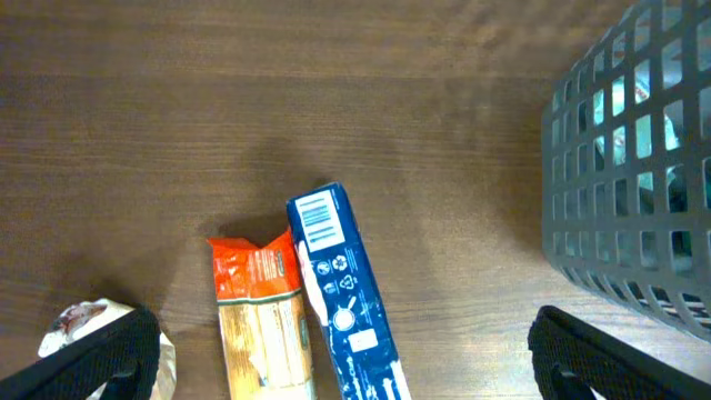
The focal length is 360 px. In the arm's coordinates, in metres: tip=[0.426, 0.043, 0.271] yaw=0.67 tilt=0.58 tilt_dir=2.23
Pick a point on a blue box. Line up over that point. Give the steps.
Blue box: pixel (339, 289)
Spot straight below the gripper: (352, 272)
Offset right in the image ≈ -0.011 m
Offset up in the image ≈ -0.014 m
Image right, in the arm's axes = (cos(yaw), sin(yaw)) = (cos(0.67), sin(0.67)) = (0.784, 0.621)
Image up, in the arm's axes = (-sin(yaw), cos(yaw)) = (-0.621, 0.784)
Move = offset right · image right + offset up · image up = -0.011 · (0.784, 0.621) + (-0.014) · (-0.621, 0.784) = (0.000, -0.018) m
Target = tip + move = (0.426, 0.043) + (0.000, -0.018) = (0.426, 0.025) m
Length of the move = √(0.000² + (-0.018)²) = 0.018 m
Lined up before the move (within 0.02 m)? 0.018 < 0.02, so yes
